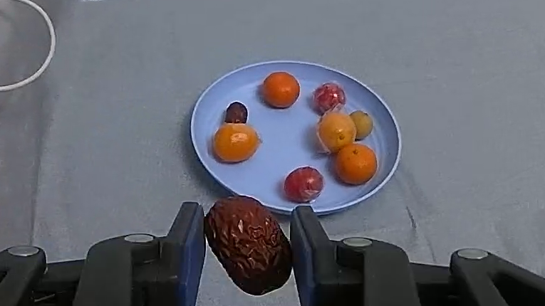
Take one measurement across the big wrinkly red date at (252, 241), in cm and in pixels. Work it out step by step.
Physical span ~ 1.9 cm
Opposite edges: (220, 262), (279, 225)
Apparent span = sqrt((279 - 220)**2 + (262 - 225)**2) = 70 px
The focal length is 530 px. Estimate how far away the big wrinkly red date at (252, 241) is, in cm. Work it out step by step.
Depth = focal length * physical span / apparent span = 530 * 1.9 / 70 = 14.4 cm
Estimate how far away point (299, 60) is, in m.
0.614
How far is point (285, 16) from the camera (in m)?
0.681
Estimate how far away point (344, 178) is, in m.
0.469
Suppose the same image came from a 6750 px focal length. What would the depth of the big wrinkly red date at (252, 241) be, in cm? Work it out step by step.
Depth = focal length * physical span / apparent span = 6750 * 1.9 / 70 = 183.2 cm
